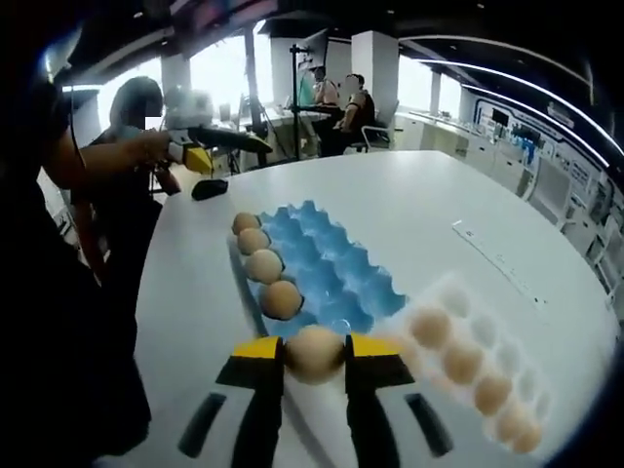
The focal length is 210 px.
> Find out if the smooth brown egg @ (314, 353) is farther than 5 cm from the camera
yes
> From where the camera stands, is the point at (376, 327) or the blue moulded egg tray @ (331, 273) closer?
the point at (376, 327)
> Let me know the depth of the point at (343, 240). [cm]
27.8 cm
> camera to the point at (188, 333) distance pls
[cm]
19.2 cm
